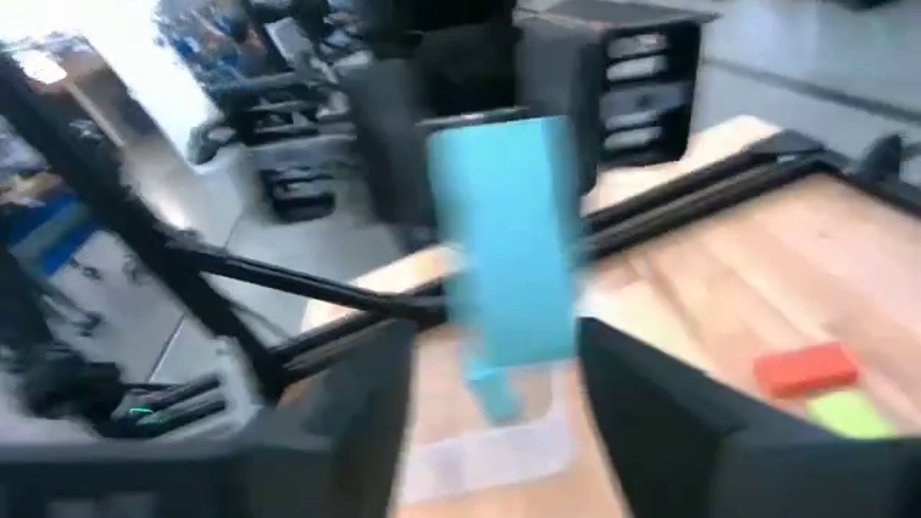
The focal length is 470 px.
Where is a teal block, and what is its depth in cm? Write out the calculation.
Location: (504, 164)
Opposite edges: (498, 124), (528, 364)
Apparent size = √((528 - 498)² + (364 - 124)²) = 242 px
Actual size ≈ 5.8 cm
Distance = focal length × actual size / apparent size = 470 × 5.8 / 242 = 11.3 cm
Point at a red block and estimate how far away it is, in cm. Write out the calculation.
Location: (795, 373)
Opposite edges: (801, 349), (810, 390)
Apparent size = √((810 - 801)² + (390 - 349)²) = 42 px
Actual size ≈ 3.2 cm
Distance = focal length × actual size / apparent size = 470 × 3.2 / 42 = 35.8 cm
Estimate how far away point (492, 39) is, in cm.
18.6
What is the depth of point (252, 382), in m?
0.576
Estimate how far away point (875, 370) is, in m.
0.349
